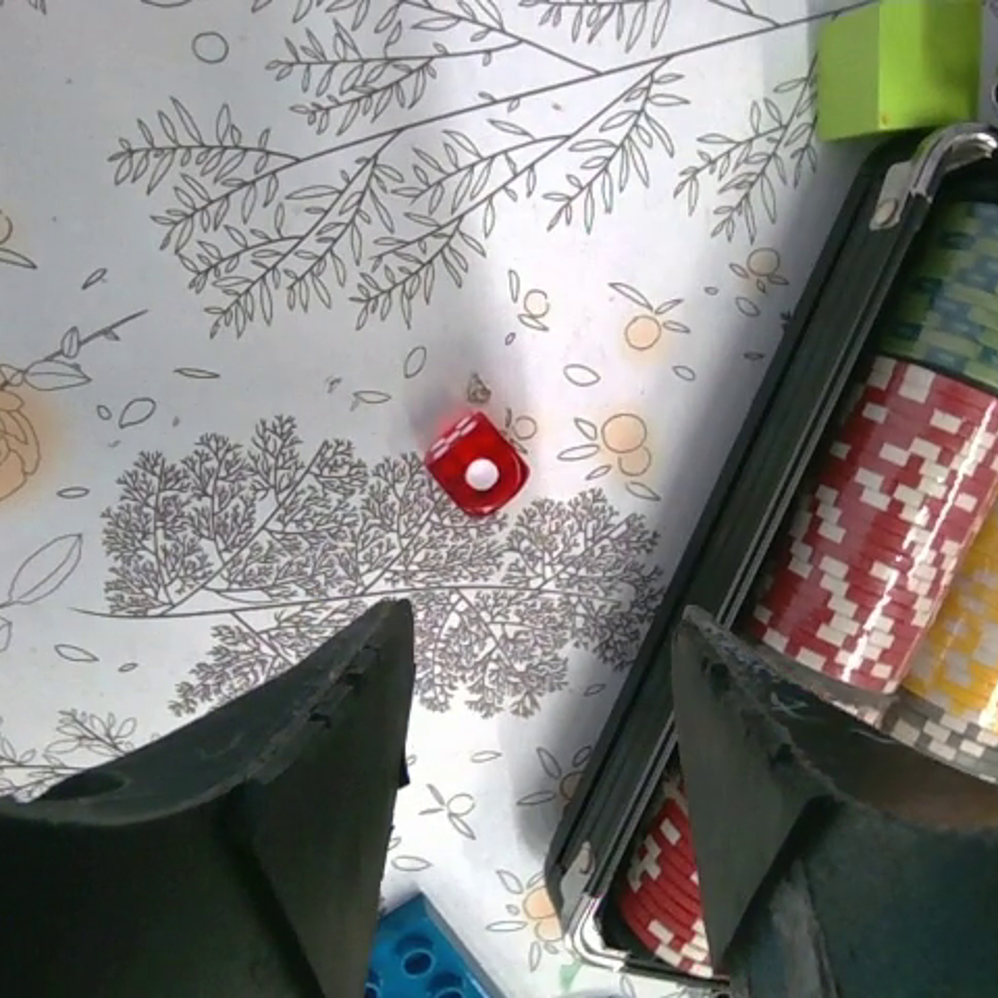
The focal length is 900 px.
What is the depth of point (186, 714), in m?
0.209
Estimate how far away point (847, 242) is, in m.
0.195
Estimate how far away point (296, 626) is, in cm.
21.0
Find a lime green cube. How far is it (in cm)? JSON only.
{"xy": [899, 50], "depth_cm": 18.1}
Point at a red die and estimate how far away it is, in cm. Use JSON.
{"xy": [477, 466], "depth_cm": 19.2}
